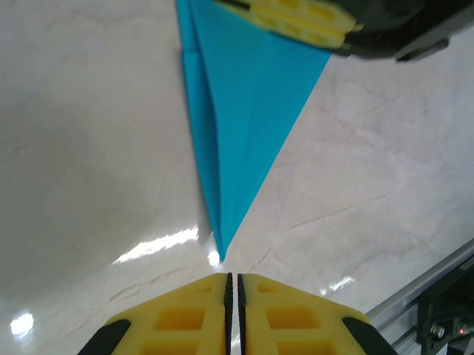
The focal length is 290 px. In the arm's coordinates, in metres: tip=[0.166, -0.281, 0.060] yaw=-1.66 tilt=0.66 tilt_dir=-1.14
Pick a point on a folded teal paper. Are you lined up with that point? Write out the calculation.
Folded teal paper: at (244, 110)
Going straight down, the gripper lands at: (176, 243)
Gap right in the image ≈ 0.036 m
Gap up in the image ≈ 0.060 m
Image right, in the arm's axes = (cos(yaw), sin(yaw)) = (cos(-1.66), sin(-1.66)) = (-0.089, -0.996)
Image up, in the arm's axes = (-sin(yaw), cos(yaw)) = (0.996, -0.089)
Move = gap right · image right + gap up · image up = 0.036 · (-0.089, -0.996) + 0.060 · (0.996, -0.089) = (0.057, -0.041) m
Target = tip + move = (0.166, -0.281) + (0.057, -0.041) = (0.223, -0.322) m
Distance to move = √(0.057² + (-0.041)²) = 0.070 m
Lined up (within 0.02 m)? 0.070 ≥ 0.02, so no
